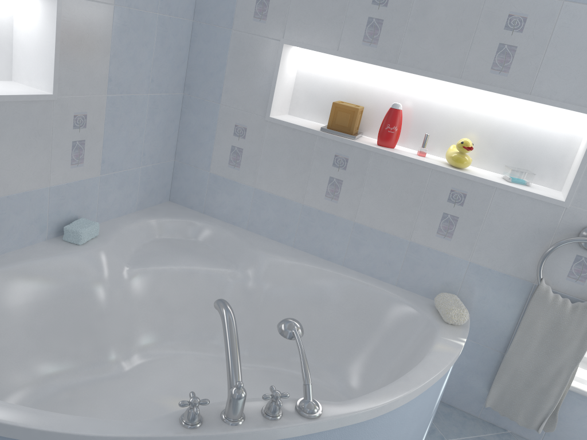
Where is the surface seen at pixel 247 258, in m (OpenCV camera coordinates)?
(-0.20, 0.17, 2.28)

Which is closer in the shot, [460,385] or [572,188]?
[572,188]

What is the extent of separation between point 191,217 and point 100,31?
37.0 inches

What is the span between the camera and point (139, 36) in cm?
205

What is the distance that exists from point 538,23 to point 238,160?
134cm

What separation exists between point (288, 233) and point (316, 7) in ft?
3.24

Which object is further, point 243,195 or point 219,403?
point 243,195

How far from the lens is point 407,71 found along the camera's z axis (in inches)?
78.4

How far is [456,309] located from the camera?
1.97 meters

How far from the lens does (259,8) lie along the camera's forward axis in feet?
7.16

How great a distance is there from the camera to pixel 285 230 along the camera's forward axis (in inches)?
93.9

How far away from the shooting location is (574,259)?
6.27 ft

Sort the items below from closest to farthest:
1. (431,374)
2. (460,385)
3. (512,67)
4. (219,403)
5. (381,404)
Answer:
(219,403) < (381,404) < (431,374) < (512,67) < (460,385)

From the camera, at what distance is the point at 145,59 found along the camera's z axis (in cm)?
212

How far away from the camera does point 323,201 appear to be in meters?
2.27

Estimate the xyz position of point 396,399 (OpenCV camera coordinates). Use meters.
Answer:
(0.30, 0.53, 1.49)

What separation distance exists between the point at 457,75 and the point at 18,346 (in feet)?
6.10

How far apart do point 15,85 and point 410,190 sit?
152 cm

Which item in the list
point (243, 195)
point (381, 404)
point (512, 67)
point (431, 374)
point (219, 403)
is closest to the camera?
point (219, 403)

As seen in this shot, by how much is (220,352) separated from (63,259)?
0.76 metres

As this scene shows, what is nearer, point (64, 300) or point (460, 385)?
point (64, 300)

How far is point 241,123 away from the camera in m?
2.35

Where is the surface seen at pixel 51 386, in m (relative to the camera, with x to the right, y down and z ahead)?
(-0.86, 0.59, 1.81)
